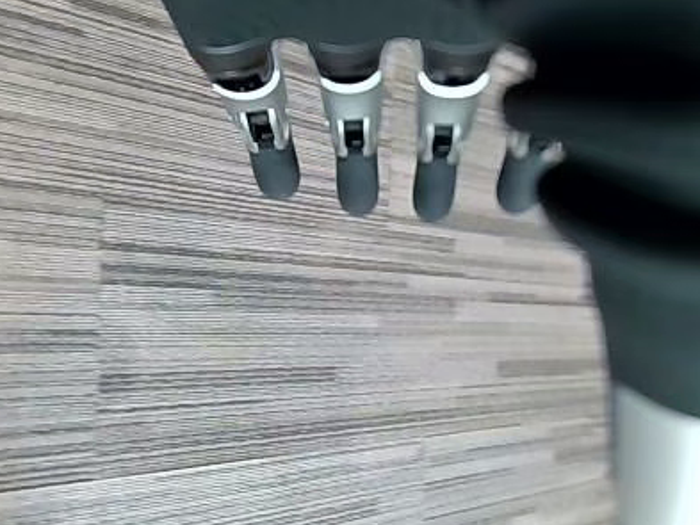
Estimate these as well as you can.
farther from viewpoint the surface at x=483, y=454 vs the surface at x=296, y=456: The surface at x=483, y=454.
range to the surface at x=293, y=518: 68.7 centimetres.
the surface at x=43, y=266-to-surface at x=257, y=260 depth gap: 10.2 centimetres.
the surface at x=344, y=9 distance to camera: 7.9 centimetres.
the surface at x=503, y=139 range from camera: 86.6 centimetres.
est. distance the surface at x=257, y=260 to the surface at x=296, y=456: 24.7 centimetres.
